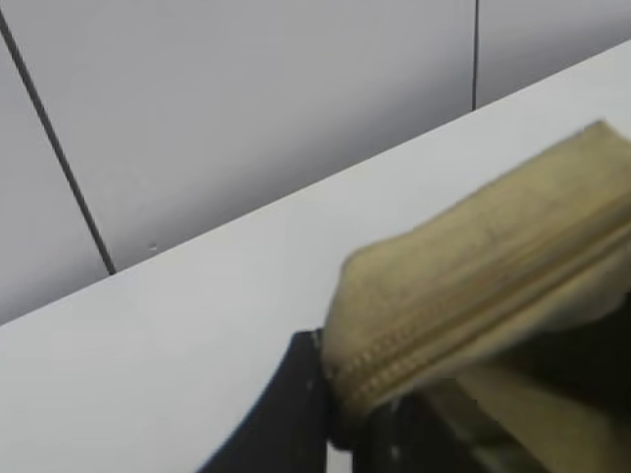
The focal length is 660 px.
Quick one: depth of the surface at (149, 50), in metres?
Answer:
0.433 metres
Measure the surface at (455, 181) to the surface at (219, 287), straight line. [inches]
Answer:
7.7 inches
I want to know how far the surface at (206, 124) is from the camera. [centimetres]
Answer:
48.8 centimetres
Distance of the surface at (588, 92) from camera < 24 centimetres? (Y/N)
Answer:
N
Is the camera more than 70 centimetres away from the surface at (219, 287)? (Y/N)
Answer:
N
